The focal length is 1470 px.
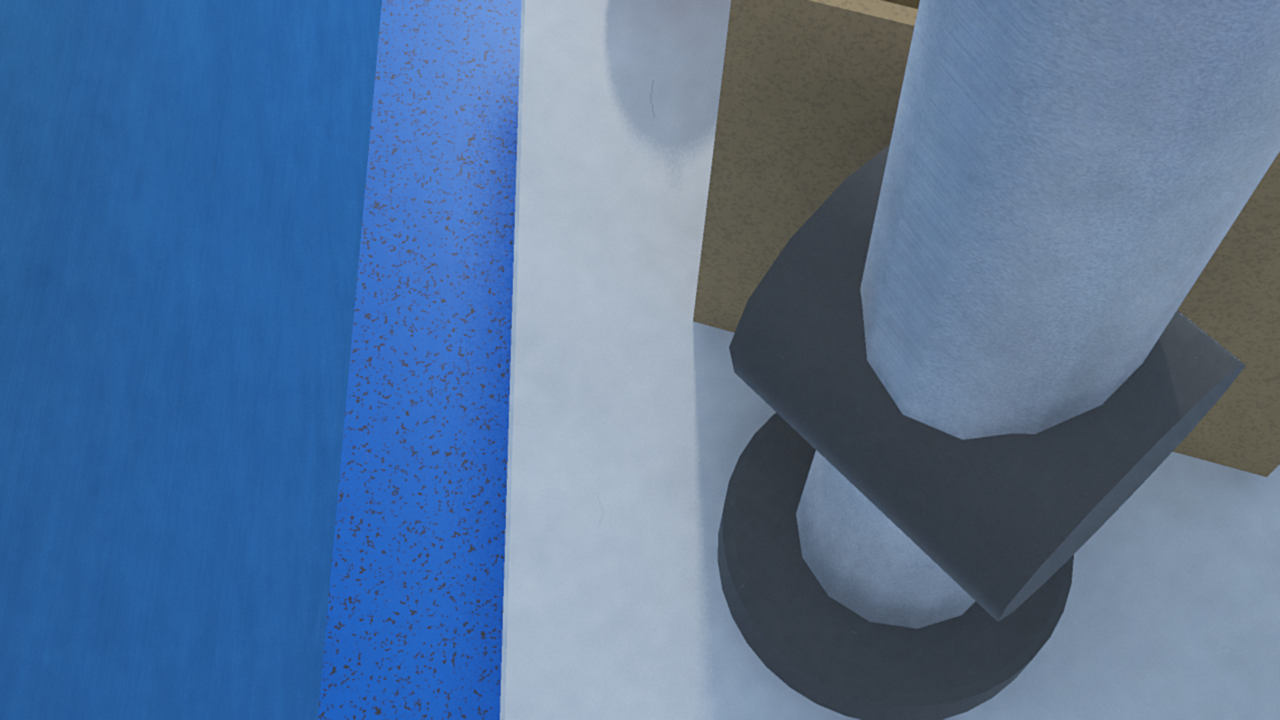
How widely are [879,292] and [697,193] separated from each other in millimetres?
314

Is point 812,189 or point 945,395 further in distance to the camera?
point 812,189

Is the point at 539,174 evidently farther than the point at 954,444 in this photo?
Yes

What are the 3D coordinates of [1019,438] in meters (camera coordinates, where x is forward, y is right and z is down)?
(0.407, 0.105, 0.022)

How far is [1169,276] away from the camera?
1.091ft

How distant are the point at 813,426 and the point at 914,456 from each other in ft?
0.128

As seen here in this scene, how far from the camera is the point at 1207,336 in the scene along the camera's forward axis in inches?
16.88

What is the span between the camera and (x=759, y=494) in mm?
590

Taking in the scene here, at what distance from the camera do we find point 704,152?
71.4cm

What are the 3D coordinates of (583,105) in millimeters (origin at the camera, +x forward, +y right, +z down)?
(725, -28, -126)

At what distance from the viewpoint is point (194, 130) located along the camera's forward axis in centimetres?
88.1

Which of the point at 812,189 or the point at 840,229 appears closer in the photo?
the point at 840,229

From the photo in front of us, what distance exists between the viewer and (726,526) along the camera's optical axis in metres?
0.586

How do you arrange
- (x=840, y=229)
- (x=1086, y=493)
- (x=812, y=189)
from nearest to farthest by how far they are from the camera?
1. (x=1086, y=493)
2. (x=840, y=229)
3. (x=812, y=189)

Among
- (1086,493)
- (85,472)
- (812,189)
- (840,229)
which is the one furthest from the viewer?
(85,472)

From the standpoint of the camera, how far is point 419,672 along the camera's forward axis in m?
1.298

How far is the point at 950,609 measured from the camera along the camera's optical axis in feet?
1.822

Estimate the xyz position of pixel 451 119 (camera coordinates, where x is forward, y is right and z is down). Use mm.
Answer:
(1589, -204, -261)

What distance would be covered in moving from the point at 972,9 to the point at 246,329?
0.811 m

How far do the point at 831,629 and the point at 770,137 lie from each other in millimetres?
189

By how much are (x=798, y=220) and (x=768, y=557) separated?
133 millimetres

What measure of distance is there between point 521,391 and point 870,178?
25.4 centimetres

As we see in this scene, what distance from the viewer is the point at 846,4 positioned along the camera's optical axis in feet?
1.547
